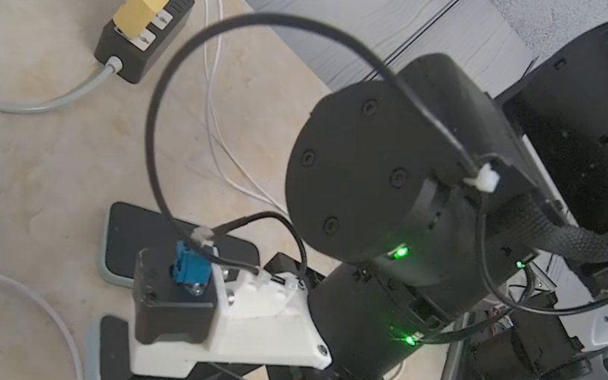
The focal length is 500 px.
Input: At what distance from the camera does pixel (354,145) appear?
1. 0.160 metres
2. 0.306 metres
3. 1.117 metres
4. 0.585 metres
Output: 1
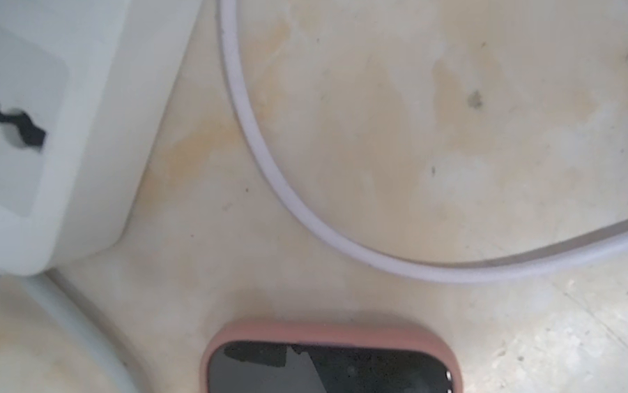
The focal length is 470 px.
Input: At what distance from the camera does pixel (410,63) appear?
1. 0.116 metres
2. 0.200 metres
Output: 1
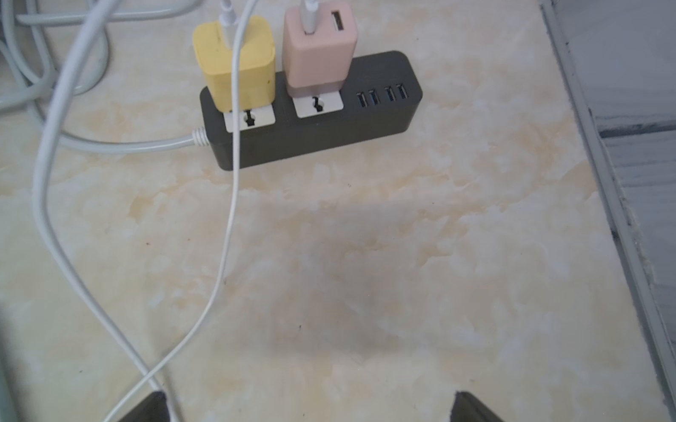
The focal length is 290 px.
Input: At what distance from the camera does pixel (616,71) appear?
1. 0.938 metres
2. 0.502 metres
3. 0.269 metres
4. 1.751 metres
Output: 3
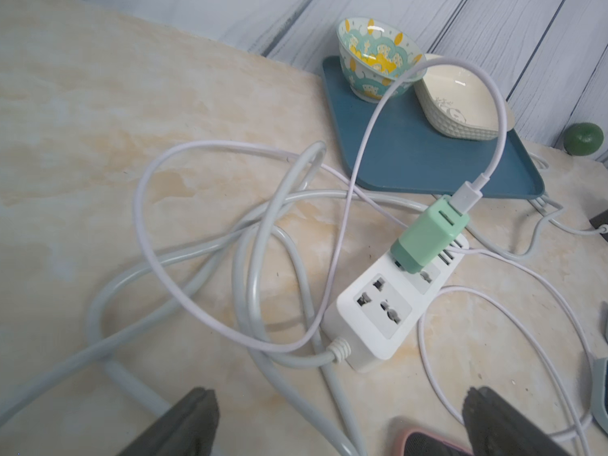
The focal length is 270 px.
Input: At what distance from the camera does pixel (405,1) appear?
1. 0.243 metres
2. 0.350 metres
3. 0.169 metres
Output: 2
